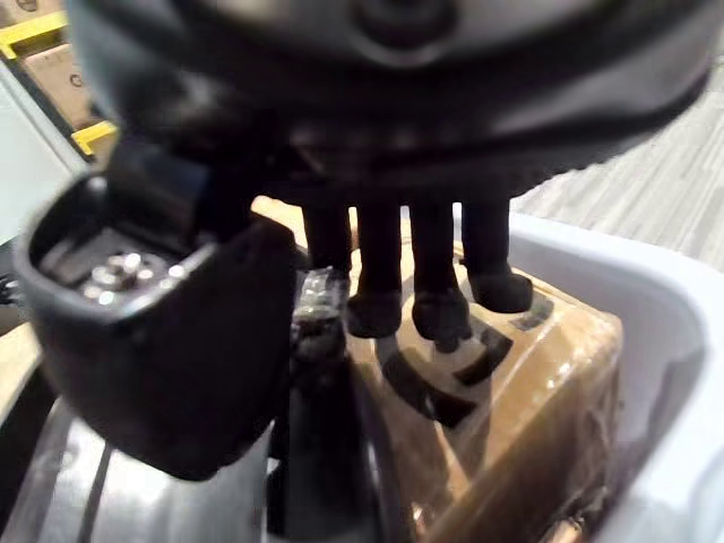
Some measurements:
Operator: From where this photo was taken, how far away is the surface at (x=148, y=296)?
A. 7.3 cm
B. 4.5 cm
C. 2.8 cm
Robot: B. 4.5 cm
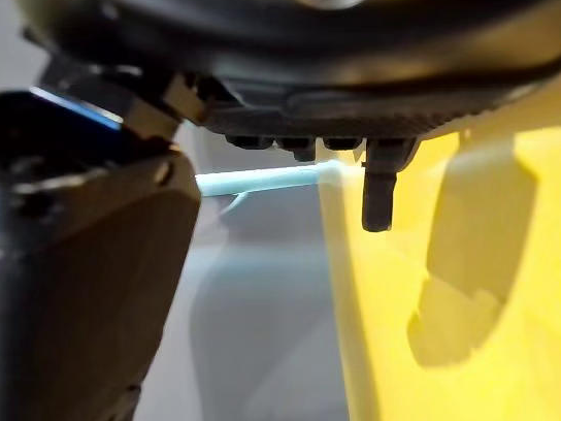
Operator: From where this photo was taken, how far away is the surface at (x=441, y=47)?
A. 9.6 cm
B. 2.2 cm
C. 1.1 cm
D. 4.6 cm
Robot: D. 4.6 cm
